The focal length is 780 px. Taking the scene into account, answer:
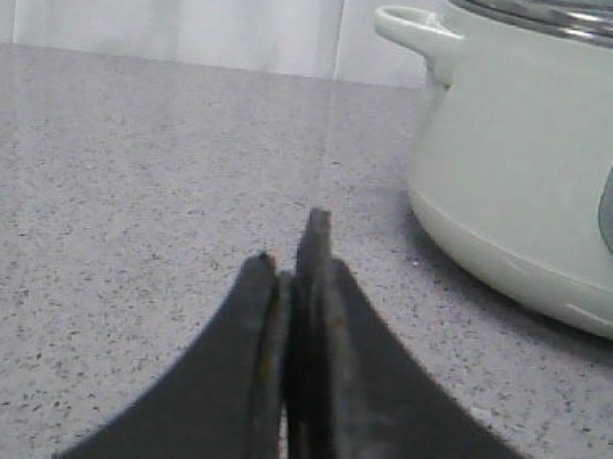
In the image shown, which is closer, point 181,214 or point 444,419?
point 444,419

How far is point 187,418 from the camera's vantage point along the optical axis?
77 mm

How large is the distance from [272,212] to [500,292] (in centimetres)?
14.2

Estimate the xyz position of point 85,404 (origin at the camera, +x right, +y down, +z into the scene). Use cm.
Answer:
(-7.6, 5.9, 28.0)

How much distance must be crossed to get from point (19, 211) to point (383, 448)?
1.236ft

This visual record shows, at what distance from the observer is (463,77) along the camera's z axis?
357 mm

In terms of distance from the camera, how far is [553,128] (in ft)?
1.05

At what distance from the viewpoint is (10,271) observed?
354 millimetres

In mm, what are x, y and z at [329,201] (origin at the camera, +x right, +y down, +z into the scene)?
(14, -17, 477)

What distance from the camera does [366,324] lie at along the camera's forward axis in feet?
0.34

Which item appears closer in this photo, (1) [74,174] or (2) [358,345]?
(2) [358,345]

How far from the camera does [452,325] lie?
1.168ft

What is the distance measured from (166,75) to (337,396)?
26.45 inches

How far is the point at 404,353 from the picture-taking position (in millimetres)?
95

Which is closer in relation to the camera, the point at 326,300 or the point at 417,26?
the point at 326,300

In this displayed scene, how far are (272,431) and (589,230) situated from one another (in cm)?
25.6

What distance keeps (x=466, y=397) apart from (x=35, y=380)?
0.16 metres

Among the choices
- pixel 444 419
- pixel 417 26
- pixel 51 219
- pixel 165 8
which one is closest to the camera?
pixel 444 419

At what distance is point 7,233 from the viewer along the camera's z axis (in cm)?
38.9

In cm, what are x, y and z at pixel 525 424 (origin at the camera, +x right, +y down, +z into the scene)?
(8.0, 7.1, 29.9)

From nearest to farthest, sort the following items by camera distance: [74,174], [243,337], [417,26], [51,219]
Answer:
[243,337], [417,26], [51,219], [74,174]

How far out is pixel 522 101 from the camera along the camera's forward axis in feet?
1.07

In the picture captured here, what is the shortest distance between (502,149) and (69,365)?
0.644ft
